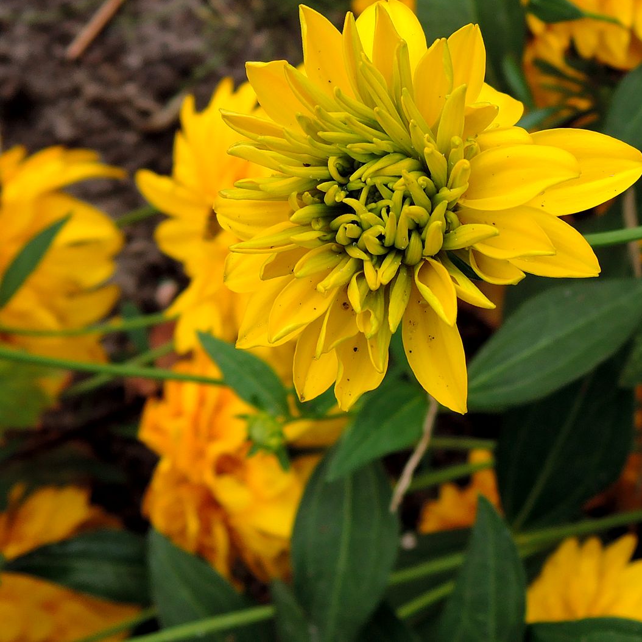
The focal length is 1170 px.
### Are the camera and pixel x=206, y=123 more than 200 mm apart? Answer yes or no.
Yes.

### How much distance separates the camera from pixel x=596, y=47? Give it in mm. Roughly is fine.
308 mm.

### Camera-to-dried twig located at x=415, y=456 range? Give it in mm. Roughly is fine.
284 mm.

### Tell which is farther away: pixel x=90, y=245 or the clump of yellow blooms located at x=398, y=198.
Pixel x=90, y=245.

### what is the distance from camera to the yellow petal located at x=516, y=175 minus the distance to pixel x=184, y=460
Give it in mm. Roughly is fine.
-123 mm.

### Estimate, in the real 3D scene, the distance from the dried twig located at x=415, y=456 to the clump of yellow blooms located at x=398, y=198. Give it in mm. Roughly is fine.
96 mm.

